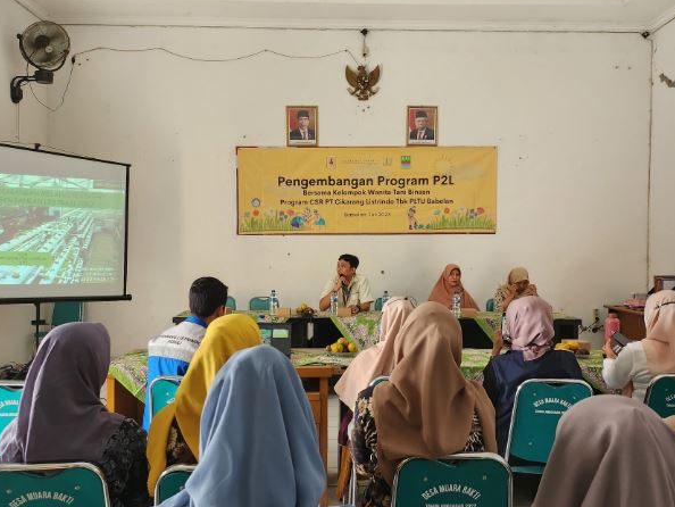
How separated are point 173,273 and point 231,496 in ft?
19.8

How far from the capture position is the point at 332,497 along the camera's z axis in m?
3.48

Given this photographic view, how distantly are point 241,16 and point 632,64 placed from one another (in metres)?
4.26

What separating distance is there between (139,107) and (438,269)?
12.1ft

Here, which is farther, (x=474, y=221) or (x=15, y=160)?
(x=474, y=221)

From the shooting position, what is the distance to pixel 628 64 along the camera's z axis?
6.95m

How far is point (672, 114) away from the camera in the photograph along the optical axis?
6546 millimetres

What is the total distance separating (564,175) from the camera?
275 inches

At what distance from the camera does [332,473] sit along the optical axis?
3900 mm

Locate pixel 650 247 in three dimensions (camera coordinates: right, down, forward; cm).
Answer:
(344, -7, 700)

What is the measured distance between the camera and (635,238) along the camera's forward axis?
7.04 meters

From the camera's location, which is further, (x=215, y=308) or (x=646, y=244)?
(x=646, y=244)

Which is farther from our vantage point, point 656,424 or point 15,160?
point 15,160

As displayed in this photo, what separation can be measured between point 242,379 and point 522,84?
6472mm

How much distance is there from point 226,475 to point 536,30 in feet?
22.4

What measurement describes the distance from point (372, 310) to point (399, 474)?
449 centimetres

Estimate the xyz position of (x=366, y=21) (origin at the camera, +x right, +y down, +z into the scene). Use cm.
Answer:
(31, -249, 684)

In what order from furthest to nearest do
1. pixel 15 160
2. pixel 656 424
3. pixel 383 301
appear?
pixel 383 301
pixel 15 160
pixel 656 424

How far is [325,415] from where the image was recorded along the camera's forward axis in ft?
11.3

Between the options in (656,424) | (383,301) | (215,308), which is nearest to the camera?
(656,424)

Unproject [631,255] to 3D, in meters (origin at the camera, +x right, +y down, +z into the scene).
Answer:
(3.25, 0.02, 7.04)

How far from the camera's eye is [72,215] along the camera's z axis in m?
5.53

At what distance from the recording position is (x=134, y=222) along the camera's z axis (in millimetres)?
6968
